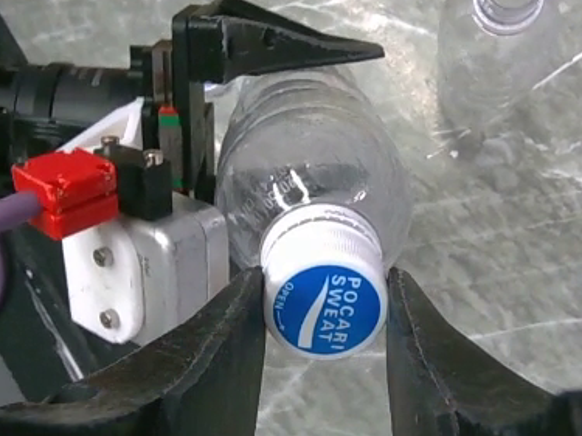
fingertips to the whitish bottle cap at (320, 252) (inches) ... 0.6
